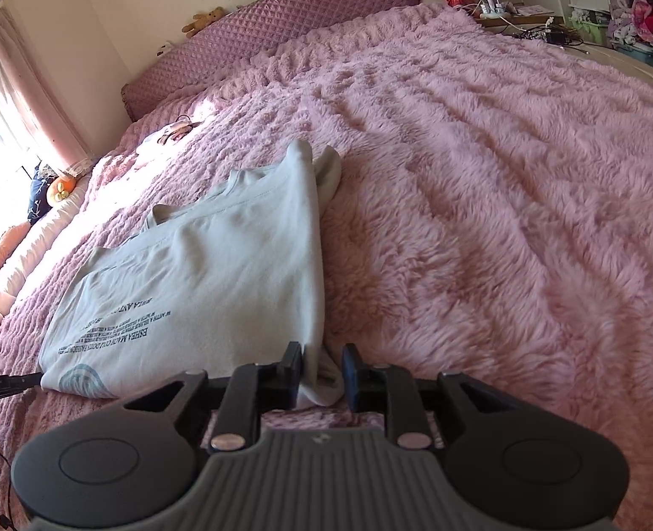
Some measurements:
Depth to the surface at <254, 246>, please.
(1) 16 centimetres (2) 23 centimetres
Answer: (2) 23 centimetres
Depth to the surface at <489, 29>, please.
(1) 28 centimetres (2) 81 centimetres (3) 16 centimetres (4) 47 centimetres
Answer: (2) 81 centimetres
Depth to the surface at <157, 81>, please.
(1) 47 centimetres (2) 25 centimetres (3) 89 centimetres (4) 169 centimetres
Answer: (4) 169 centimetres
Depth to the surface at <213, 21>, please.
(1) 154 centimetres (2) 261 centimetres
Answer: (1) 154 centimetres
